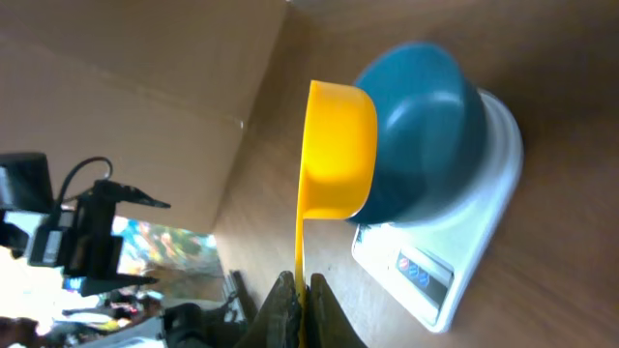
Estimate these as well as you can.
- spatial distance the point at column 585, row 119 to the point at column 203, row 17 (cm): 94.3
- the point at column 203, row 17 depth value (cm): 91.2
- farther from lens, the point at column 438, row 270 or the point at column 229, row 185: point at column 229, row 185
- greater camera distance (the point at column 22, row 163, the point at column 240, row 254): point at column 240, row 254
